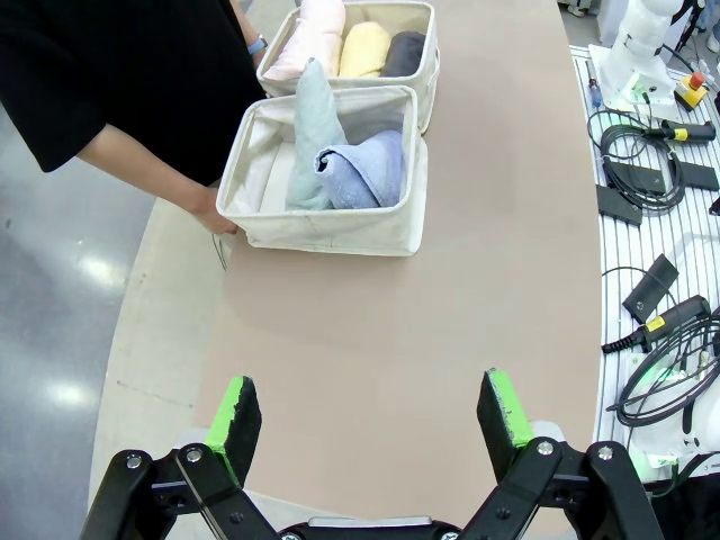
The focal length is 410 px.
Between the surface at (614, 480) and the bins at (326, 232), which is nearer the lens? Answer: surface at (614, 480)
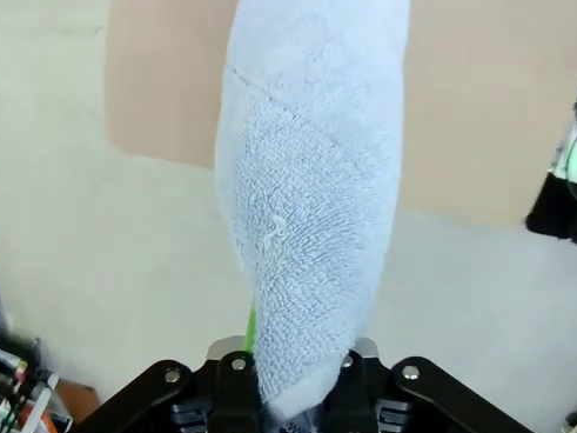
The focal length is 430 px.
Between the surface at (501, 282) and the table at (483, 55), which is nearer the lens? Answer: table at (483, 55)
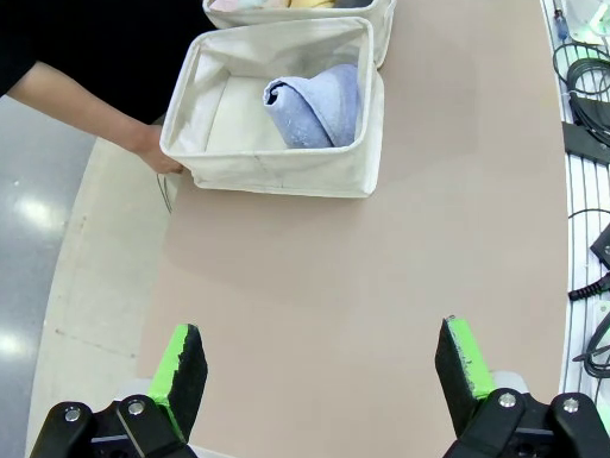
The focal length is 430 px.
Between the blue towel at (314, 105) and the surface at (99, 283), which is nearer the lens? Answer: blue towel at (314, 105)
